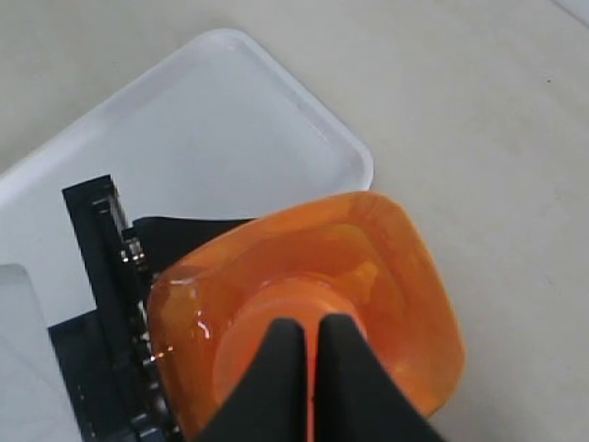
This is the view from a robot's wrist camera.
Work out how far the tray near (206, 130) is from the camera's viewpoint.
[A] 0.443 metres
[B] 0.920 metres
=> A
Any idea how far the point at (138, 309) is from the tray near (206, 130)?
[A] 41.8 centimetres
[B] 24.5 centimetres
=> B
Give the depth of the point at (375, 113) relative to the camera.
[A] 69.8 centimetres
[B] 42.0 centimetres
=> B
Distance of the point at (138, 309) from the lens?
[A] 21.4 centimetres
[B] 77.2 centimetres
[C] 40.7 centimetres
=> A
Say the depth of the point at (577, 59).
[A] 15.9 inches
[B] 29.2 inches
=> A
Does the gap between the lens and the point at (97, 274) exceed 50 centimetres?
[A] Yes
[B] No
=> B
